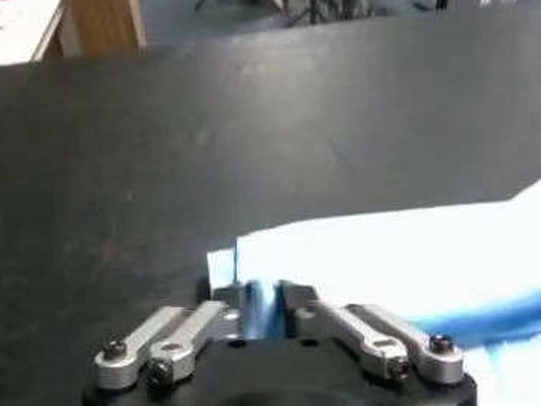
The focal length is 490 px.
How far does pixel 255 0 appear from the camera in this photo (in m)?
3.202

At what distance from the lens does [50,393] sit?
0.234m

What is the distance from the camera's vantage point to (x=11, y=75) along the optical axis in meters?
0.531

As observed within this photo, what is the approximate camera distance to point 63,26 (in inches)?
40.31

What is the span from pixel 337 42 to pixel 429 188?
265mm

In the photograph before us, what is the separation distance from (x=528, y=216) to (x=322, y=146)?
161 millimetres

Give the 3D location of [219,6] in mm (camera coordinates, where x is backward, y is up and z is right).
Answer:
(-3145, 1282, -336)

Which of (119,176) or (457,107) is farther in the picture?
(457,107)

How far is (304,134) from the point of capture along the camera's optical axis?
41.0 centimetres

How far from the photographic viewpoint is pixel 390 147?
1.278ft

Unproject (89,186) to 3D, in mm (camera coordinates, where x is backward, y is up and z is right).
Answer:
(-364, 12, -137)

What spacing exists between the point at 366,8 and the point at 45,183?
9.520 feet

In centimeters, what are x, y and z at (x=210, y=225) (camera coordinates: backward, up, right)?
(-32.4, -1.5, -4.0)

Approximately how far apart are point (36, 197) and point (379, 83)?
0.321m

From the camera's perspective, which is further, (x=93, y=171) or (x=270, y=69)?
(x=270, y=69)

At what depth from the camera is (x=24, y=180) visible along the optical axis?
0.373 meters

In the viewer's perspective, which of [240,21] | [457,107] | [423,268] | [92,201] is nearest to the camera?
[423,268]

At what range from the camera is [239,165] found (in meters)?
0.378

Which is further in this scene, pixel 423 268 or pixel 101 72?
pixel 101 72

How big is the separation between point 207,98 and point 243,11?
9.284 ft

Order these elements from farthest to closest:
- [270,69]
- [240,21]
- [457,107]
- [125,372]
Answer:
[240,21], [270,69], [457,107], [125,372]

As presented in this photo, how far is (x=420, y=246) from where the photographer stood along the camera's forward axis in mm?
263

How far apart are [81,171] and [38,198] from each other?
0.130 ft
